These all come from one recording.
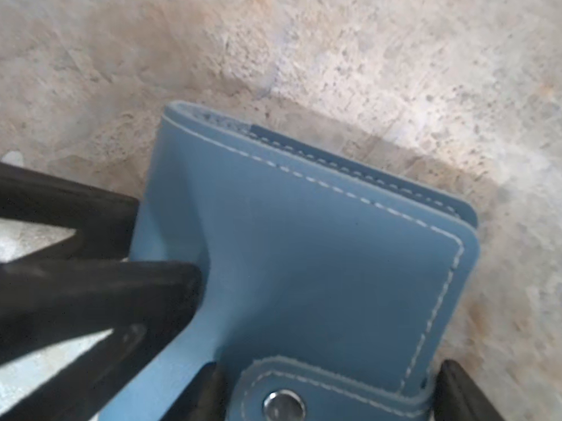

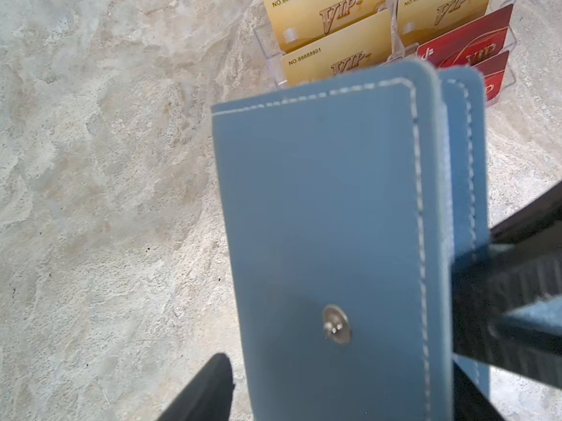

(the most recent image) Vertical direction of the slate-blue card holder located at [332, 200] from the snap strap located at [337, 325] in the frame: up
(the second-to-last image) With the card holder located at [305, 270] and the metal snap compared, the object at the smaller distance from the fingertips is the metal snap.
